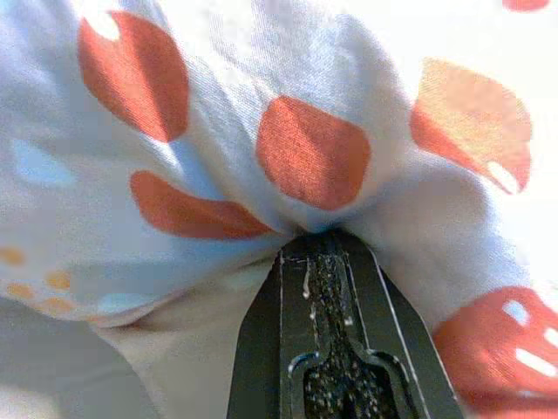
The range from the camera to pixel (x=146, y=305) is 9.9 cm.
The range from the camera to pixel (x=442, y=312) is 7.6 cm.
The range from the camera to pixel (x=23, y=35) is 6.2 cm.
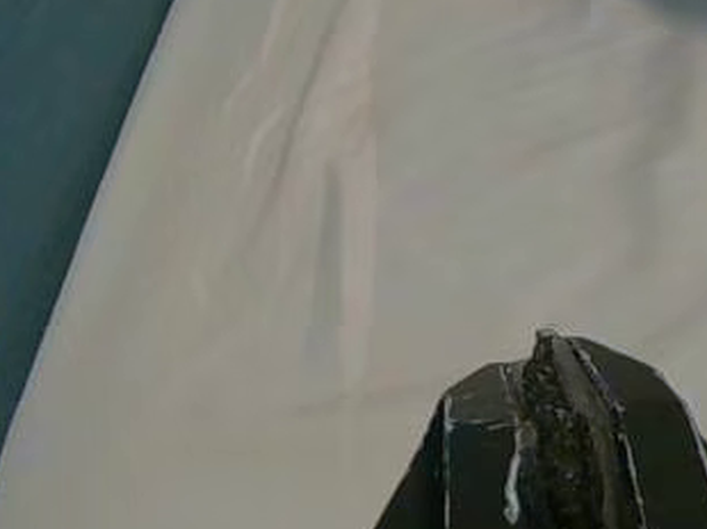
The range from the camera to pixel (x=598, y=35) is 34.7 cm.
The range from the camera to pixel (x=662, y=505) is 6.7 cm.
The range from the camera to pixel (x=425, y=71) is 38.9 cm.
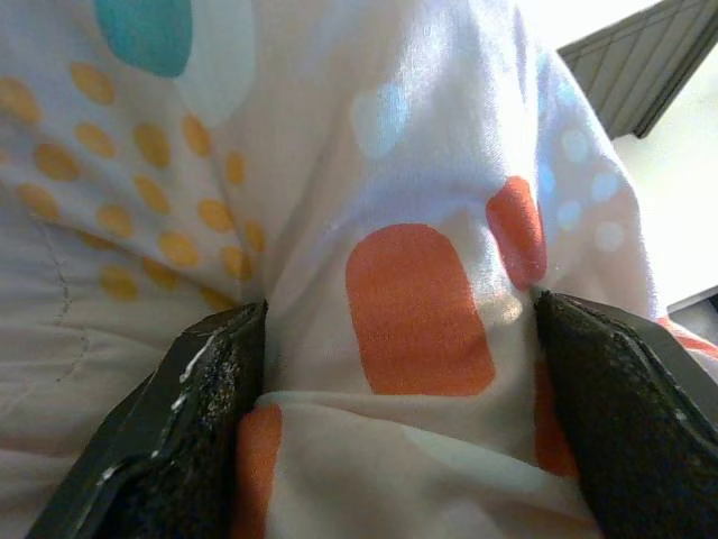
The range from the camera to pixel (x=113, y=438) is 6.1 cm.
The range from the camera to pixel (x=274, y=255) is 9.4 cm.
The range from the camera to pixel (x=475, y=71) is 9.0 cm.
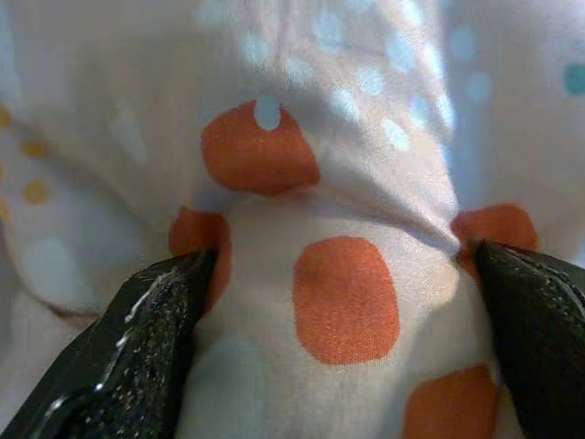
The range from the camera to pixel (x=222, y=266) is 8.7 cm.
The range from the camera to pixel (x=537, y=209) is 9.8 cm.
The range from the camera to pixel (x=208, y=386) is 7.2 cm.
